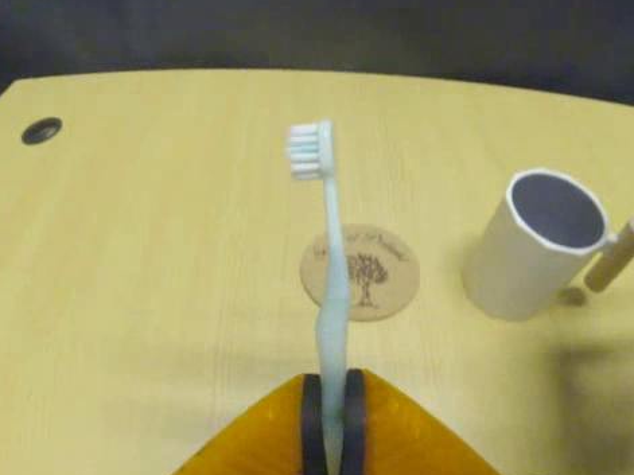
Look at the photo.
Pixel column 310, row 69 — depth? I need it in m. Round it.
0.51 metres
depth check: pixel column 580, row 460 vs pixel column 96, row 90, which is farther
pixel column 96, row 90
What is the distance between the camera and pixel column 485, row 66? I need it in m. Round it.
0.50 metres
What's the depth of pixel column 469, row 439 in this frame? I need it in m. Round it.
0.24 metres
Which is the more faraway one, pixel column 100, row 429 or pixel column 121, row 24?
pixel column 121, row 24
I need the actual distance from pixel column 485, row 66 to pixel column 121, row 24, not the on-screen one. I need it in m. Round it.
0.48 metres
